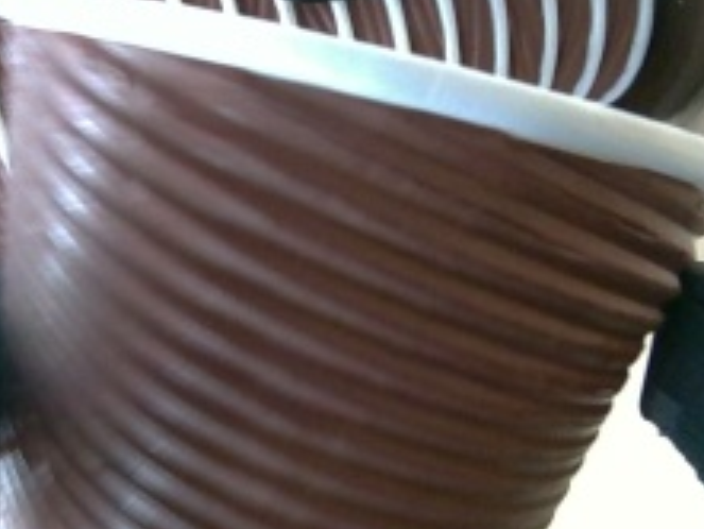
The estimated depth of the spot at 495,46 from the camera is 19.8 centimetres.
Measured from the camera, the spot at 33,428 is 7.7 centimetres away.
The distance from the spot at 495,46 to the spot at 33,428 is 16.4 centimetres.
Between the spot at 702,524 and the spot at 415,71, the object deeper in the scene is the spot at 702,524.
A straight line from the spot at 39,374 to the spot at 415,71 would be 5.1 centimetres long.
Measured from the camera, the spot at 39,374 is 7.3 centimetres away.
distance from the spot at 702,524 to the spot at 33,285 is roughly 27.9 centimetres
